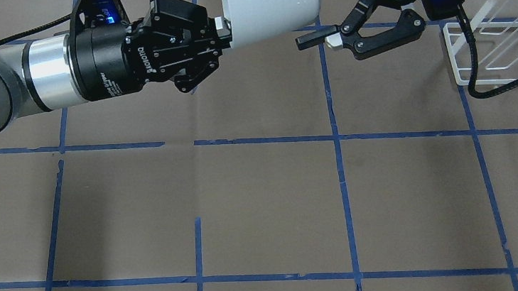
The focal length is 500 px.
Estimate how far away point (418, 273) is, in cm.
77.1
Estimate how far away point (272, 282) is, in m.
0.776
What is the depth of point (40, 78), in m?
0.497
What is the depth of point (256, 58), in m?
0.951
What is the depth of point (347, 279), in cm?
77.3
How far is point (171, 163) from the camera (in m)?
0.867
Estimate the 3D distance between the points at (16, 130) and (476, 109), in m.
0.827
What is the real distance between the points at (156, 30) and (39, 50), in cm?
12.2
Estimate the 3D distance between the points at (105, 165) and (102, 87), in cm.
38.4
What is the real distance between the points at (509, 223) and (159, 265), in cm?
56.7
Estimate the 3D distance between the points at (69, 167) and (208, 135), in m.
0.253
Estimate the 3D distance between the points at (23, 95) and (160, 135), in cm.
41.1
